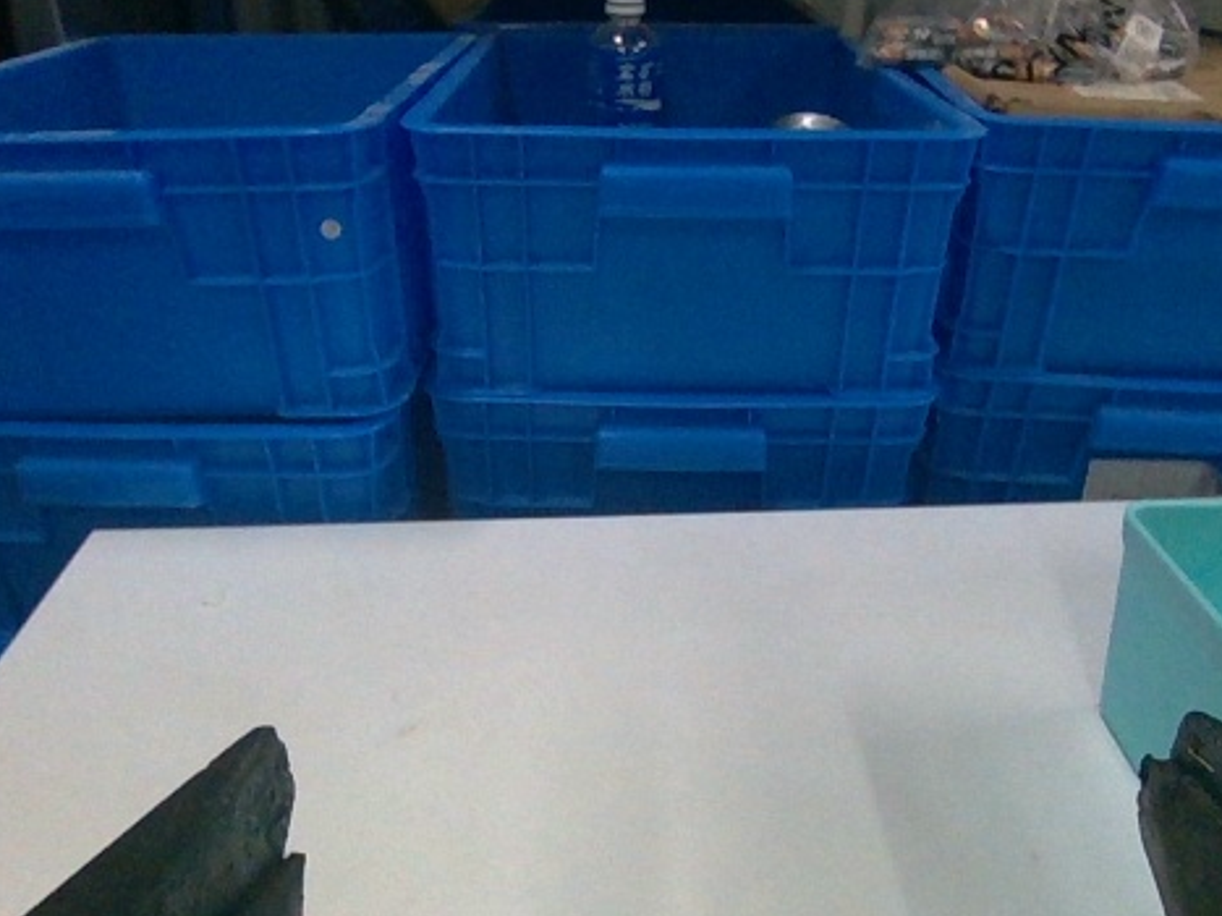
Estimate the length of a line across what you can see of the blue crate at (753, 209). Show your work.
True size ≈ 29.1 cm
Opposite edges: (430, 209), (953, 209)
Apparent size = 953 − 430 = 523 px
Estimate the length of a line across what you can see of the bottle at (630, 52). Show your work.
True size ≈ 5.3 cm
Opposite edges: (592, 52), (658, 52)
Apparent size = 658 − 592 = 66 px
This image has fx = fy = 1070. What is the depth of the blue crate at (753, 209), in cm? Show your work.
Distance from the camera = focal length × true size / apparent size = 1070 × 29.1 / 523 = 59.5 cm
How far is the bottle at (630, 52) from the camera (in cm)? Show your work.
Distance from the camera = focal length × true size / apparent size = 1070 × 5.3 / 66 = 85.9 cm
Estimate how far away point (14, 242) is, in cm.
54.3
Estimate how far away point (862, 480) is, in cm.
67.7
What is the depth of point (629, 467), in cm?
64.9
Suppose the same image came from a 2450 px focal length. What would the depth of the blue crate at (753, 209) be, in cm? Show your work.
Distance from the camera = focal length × true size / apparent size = 2450 × 29.1 / 523 = 136.3 cm
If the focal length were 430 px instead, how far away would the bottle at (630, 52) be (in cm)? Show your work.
Distance from the camera = focal length × true size / apparent size = 430 × 5.3 / 66 = 34.5 cm
